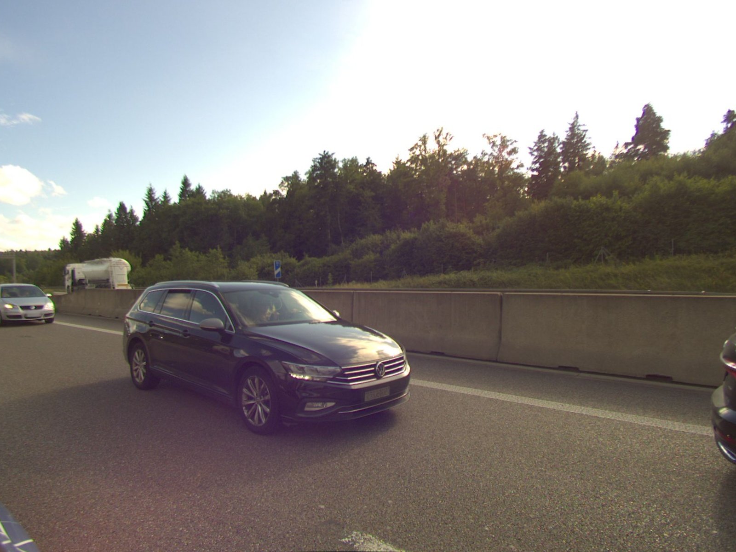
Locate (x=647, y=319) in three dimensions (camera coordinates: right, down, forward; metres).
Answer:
(4.00, 0.61, 6.74)

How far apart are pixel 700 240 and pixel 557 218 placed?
8738 millimetres

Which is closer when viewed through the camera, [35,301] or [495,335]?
[495,335]

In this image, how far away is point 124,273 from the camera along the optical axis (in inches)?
1734

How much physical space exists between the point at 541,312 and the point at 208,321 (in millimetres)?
5395

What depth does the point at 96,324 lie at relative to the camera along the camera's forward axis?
53.4 feet

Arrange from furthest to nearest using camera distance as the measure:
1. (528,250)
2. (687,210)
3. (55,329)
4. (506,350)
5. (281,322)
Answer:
(528,250) > (687,210) > (55,329) > (506,350) > (281,322)

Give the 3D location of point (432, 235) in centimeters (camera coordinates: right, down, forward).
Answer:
(605, -373, 4353)

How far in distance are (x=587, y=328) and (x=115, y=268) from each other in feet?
150

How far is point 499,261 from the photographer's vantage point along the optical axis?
118ft

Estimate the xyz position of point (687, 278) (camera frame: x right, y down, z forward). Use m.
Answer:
(16.55, 0.15, 24.48)

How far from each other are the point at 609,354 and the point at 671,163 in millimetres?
52749

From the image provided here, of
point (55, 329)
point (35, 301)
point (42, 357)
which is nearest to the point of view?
point (42, 357)

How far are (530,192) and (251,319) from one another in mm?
59675

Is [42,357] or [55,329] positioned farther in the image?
[55,329]

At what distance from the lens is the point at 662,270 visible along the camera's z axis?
25.8 metres

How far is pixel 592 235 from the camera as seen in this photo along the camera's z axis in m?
33.7

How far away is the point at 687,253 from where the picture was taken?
3128 centimetres

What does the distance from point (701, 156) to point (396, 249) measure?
31613 mm

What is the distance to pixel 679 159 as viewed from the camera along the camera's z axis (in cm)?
4699

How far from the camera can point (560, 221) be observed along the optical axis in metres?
35.0

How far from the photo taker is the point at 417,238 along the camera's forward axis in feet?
149

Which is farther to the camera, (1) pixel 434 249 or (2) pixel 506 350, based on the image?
(1) pixel 434 249
